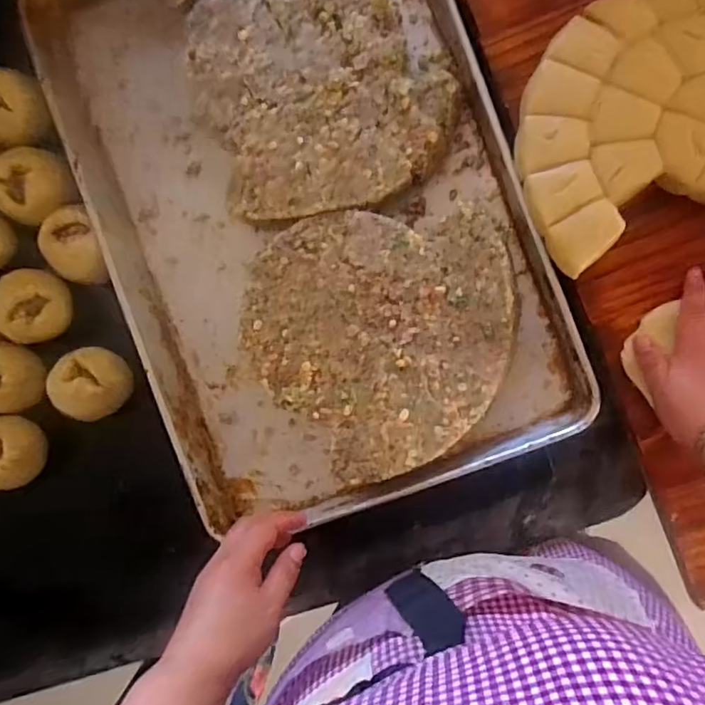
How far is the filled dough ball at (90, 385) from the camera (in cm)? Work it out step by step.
Endpoints: (45, 385), (134, 385)
Real size ≈ 9.2 cm
Size in pixels = 134 - 45 = 89 px
Focal length ≈ 570 px
Depth = focal length × real size / size in pixels = 570 × 9.2 / 89 = 58.9 cm
